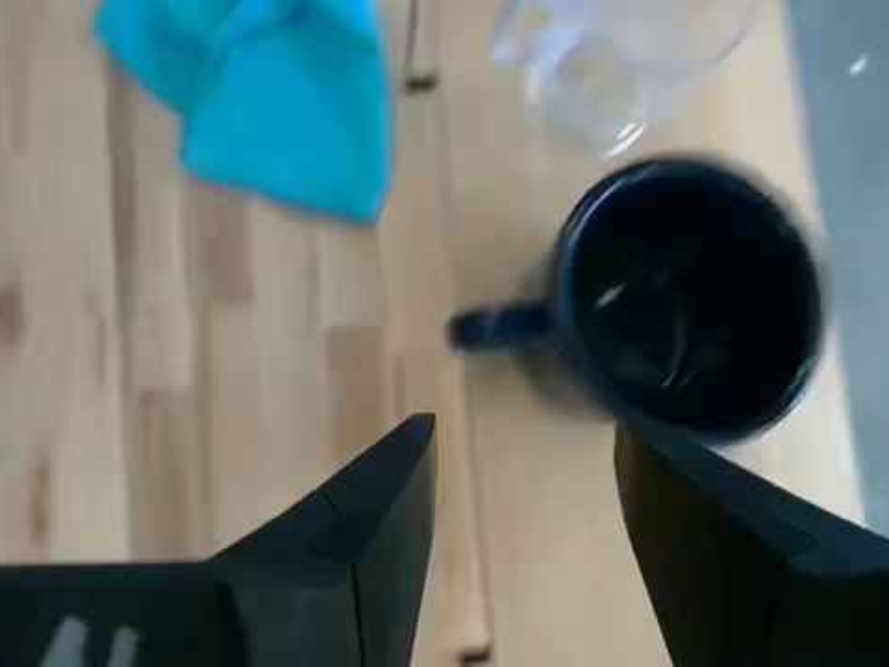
Across, is the black mug located at (676, 317) bigger than 200mm?
No.

whats closer to the camera the black mug located at (676, 317) or the teal cloth located at (265, 71)
black mug

